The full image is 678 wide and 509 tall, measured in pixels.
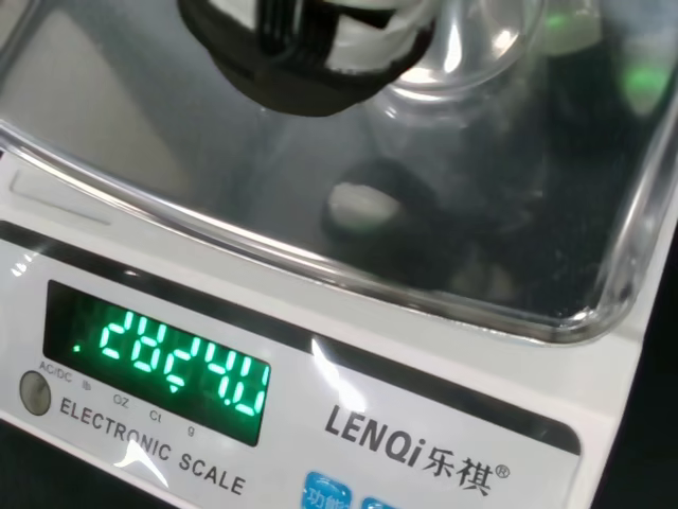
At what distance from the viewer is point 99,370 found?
19.4cm

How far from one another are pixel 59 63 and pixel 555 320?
14.8 centimetres

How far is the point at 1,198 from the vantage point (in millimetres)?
197

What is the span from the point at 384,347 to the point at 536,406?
0.121ft

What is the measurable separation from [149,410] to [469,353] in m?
0.10

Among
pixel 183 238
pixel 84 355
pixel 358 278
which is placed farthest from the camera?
pixel 84 355

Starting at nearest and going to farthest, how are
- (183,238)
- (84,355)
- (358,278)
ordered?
1. (358,278)
2. (183,238)
3. (84,355)

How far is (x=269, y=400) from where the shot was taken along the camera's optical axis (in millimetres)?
172

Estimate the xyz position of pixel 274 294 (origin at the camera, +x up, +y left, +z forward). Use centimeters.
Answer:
(-1.0, 1.7, 16.6)

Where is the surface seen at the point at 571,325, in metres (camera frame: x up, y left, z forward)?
(-0.014, -0.047, 0.133)

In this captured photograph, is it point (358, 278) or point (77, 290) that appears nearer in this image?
point (358, 278)

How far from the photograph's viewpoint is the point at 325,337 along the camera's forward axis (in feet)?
0.53

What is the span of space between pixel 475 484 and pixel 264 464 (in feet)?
0.19

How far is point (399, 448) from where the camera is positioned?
0.16 meters

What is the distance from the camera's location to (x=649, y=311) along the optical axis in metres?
0.14

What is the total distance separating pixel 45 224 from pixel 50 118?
0.03 meters

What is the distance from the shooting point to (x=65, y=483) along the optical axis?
221 millimetres

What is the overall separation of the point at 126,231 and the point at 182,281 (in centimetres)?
2.2

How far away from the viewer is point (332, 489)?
0.17 m

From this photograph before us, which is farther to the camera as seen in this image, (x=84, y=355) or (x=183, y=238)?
(x=84, y=355)

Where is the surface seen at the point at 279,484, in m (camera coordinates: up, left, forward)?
(-0.062, 0.017, 0.175)

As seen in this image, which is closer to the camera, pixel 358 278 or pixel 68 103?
pixel 358 278

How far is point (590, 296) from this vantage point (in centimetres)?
13.5
